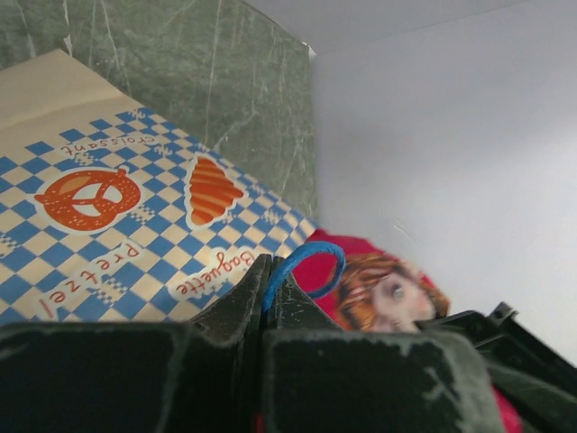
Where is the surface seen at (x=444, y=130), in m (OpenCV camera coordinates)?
(0.356, -0.200, 0.793)

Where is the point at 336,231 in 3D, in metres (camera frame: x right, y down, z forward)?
(0.134, 0.034, 0.963)

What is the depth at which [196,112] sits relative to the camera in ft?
1.850

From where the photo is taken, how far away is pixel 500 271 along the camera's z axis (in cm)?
77.3

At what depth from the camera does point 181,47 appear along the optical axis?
0.534 m

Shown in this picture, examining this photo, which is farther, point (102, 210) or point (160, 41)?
point (160, 41)

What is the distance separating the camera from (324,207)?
3.194 ft

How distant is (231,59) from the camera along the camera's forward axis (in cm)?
63.3

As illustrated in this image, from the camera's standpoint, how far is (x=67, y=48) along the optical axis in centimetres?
39.2

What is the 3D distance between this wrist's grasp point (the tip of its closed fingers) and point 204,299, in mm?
59

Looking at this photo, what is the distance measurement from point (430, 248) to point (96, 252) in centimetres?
79.9

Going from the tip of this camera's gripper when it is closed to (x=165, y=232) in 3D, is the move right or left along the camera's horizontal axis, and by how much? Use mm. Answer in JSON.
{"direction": "left", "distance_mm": 70}

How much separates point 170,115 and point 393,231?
59.9 centimetres

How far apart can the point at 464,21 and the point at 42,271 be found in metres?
0.886

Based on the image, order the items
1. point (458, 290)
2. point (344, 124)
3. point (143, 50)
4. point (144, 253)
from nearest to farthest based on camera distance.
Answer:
1. point (144, 253)
2. point (143, 50)
3. point (458, 290)
4. point (344, 124)

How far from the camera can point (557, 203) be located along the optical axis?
70.2cm

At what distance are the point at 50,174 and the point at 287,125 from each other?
64.2 centimetres

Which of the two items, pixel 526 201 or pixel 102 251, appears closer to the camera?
pixel 102 251

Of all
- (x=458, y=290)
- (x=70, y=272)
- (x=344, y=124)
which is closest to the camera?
(x=70, y=272)

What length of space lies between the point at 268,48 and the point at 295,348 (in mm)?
792

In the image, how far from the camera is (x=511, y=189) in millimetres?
741

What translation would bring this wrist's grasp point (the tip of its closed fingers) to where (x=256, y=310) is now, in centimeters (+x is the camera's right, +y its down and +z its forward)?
(-0.9, 0.4, -6.0)

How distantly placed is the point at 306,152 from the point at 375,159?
172 mm

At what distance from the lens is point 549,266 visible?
724mm

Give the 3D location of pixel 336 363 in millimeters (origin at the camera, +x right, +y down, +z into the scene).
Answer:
(5, 13, 33)

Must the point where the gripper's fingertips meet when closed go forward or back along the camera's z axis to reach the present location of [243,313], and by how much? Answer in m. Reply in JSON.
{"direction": "back", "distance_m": 0.063}
